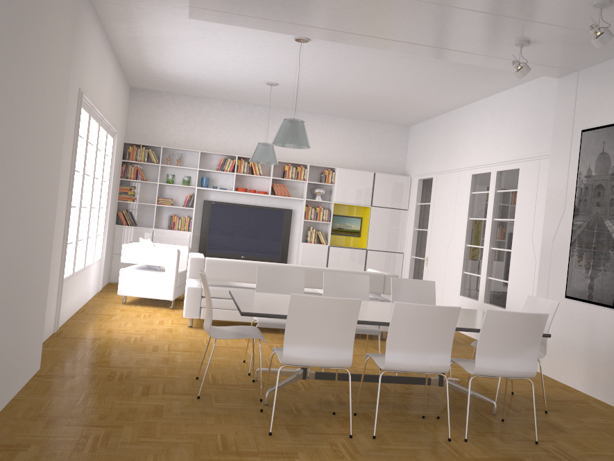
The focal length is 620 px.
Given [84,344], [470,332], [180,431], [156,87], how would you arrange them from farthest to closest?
[156,87] > [470,332] > [84,344] > [180,431]

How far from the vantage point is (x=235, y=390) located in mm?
4923

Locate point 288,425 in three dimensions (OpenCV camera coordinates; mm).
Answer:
(-128, 1326, 4217)

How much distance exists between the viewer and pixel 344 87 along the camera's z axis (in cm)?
937

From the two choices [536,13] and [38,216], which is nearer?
[38,216]

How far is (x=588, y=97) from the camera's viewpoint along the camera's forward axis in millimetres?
6424

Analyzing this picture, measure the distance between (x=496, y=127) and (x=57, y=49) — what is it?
6189mm

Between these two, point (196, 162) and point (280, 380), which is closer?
point (280, 380)

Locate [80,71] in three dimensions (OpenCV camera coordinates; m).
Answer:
(-2.32, -1.64, 6.30)

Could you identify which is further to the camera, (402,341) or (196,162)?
(196,162)

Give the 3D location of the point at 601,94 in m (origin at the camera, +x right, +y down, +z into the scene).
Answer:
(2.99, -1.39, 6.22)

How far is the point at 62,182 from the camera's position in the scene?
5962 mm

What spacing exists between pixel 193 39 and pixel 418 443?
556cm

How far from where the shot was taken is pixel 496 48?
6164 millimetres

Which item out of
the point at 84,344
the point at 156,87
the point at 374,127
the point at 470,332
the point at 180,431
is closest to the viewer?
the point at 180,431

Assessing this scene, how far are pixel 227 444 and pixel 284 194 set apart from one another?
7.89m

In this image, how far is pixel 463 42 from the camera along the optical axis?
6.07 m

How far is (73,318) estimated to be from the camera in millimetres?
7223

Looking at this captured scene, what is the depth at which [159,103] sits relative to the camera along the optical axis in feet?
36.8

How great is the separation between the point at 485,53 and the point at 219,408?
14.5ft

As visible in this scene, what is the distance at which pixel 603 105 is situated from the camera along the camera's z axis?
6.18m

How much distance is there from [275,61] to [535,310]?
4735 mm

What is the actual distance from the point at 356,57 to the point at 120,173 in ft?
16.8
